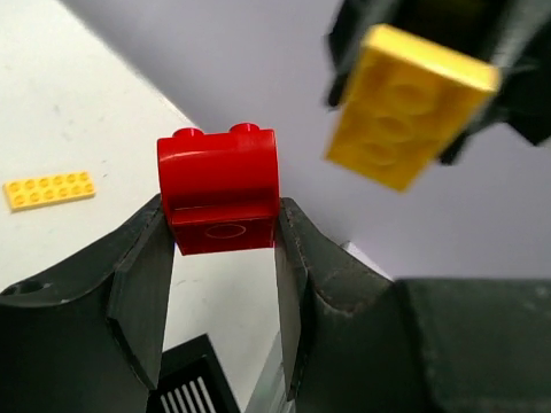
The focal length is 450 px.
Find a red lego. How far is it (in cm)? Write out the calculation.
Pixel: (218, 179)
Opposite edges: (161, 193), (278, 183)
Size in pixels = √((278 − 161)² + (193 − 183)²) = 117 px
Actual size ≈ 3.2 cm
Distance from the camera = focal length × actual size ÷ size in pixels = 450 × 3.2 ÷ 117 = 12.3 cm
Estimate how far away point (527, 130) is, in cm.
26.6
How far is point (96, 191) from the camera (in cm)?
54.4
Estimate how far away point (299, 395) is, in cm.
9.2
